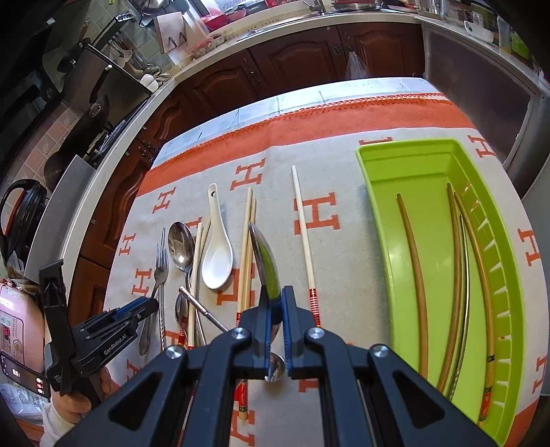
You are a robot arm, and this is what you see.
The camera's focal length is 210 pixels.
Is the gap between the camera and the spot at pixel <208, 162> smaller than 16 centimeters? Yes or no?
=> No
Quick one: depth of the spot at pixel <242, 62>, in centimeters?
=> 63.2
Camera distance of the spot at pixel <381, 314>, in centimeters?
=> 14.8
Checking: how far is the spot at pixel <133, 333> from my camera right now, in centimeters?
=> 15.8
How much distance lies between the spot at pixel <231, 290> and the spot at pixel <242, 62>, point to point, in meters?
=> 0.880
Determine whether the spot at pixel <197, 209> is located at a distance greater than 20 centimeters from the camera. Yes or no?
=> Yes
